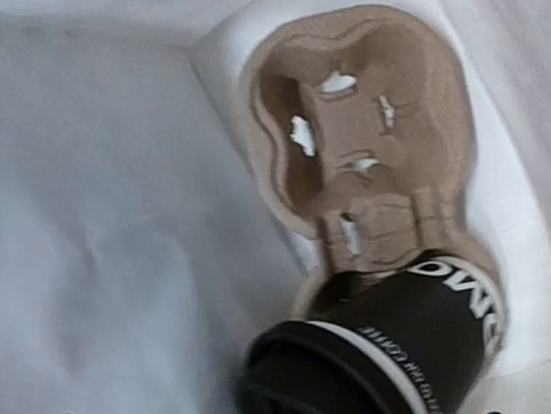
**Tell me the distance between the camera and the surface at (388, 19). Use inches.**
7.7 in.

**Compare the depth of the surface at (359, 234) and the surface at (218, 81). Which is farther?**
The surface at (218, 81).

**Please compute the straight-line distance between the surface at (286, 80) and the surface at (475, 183). Use inches.**
4.2 in.

**Less than 4 in between the lens and the surface at (352, 267)?**
No.

